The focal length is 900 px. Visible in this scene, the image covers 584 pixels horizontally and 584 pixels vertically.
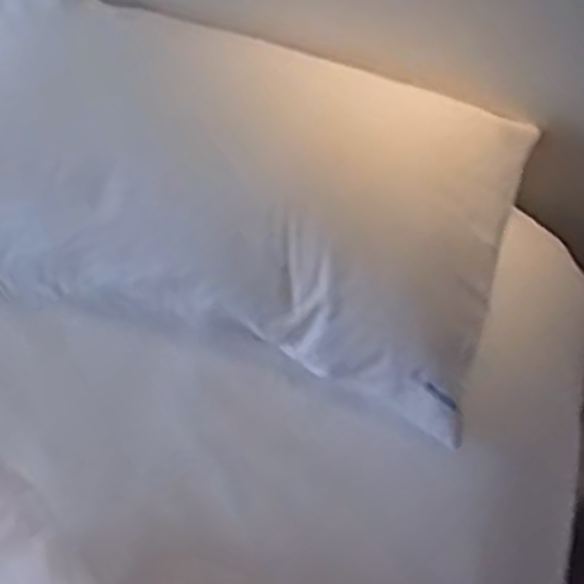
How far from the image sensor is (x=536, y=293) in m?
1.089

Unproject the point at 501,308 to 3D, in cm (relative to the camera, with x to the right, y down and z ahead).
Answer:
(23.9, 1.8, 103.8)

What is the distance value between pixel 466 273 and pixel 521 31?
368 mm

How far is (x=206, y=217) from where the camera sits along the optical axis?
38.30 inches

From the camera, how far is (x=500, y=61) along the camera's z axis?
4.043 ft

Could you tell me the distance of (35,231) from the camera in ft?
3.357

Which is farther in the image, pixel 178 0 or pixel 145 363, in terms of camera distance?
pixel 178 0

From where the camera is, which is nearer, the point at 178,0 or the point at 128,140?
the point at 128,140

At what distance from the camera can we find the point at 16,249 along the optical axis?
1.029m

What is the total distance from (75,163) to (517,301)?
1.747 feet

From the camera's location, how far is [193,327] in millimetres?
1017

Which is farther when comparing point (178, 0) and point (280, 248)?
point (178, 0)

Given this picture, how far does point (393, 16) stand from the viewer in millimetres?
1250

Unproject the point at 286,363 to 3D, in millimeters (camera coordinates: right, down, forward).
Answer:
(-7, 79, 1013)

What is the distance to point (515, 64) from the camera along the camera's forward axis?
1.222 meters

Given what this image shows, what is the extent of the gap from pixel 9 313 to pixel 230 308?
0.850ft

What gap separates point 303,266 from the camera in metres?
0.964

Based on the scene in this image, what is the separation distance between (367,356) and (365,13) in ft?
1.783

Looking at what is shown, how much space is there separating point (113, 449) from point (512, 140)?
0.617 m

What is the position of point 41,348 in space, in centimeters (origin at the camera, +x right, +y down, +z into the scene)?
(-28.3, 6.3, 101.3)

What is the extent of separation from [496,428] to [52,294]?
0.517 m
